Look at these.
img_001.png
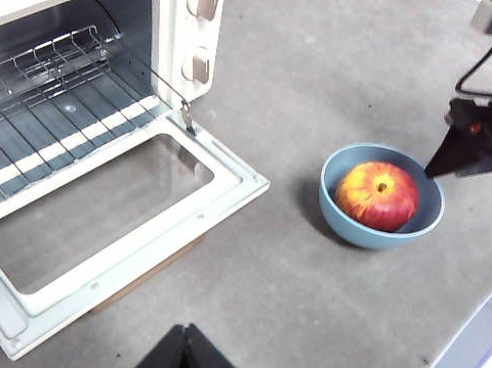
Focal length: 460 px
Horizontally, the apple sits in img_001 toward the right.
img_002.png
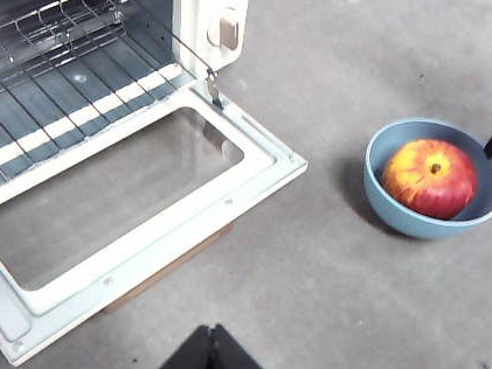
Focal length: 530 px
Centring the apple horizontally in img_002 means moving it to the left.
